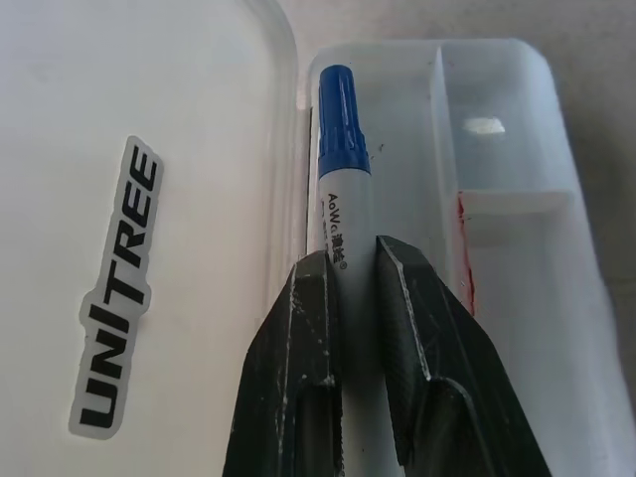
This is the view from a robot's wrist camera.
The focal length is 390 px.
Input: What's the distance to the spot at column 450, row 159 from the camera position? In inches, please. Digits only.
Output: 5.3
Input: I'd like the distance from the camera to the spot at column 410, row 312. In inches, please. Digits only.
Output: 2.6
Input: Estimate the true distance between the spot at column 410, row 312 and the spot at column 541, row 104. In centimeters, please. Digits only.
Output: 12.6
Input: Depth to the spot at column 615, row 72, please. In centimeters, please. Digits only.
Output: 15.9
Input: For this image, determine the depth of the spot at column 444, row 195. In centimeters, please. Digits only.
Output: 13.4
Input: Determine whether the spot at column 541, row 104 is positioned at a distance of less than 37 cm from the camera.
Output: yes
